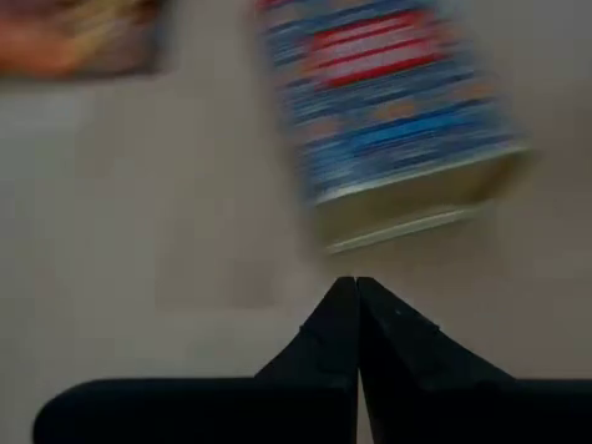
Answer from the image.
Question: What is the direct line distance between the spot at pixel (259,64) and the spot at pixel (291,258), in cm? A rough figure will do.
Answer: That's roughly 9 centimeters.

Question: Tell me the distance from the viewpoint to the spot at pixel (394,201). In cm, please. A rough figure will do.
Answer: 12 centimeters.

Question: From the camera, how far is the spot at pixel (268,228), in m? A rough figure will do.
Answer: Estimated at 0.15 meters.

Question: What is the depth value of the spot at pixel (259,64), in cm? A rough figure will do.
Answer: 18 centimeters or so.

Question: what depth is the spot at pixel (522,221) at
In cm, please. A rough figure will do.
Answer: Depth: 15 centimeters.

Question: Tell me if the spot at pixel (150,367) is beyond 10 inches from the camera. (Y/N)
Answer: N

